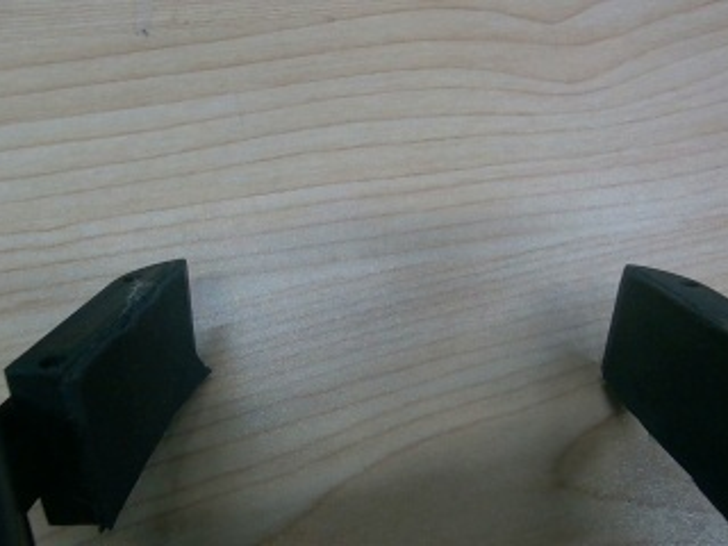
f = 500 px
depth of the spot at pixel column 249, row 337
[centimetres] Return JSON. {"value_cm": 10.3}
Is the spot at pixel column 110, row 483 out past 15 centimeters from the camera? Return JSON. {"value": false}
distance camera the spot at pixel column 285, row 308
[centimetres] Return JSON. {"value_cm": 10.6}
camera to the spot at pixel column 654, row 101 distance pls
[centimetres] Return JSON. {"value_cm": 13.4}
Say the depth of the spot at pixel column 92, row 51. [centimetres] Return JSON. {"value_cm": 14.0}
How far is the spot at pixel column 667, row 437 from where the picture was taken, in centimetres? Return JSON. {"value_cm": 7.5}
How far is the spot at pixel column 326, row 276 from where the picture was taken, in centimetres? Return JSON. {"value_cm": 11.0}
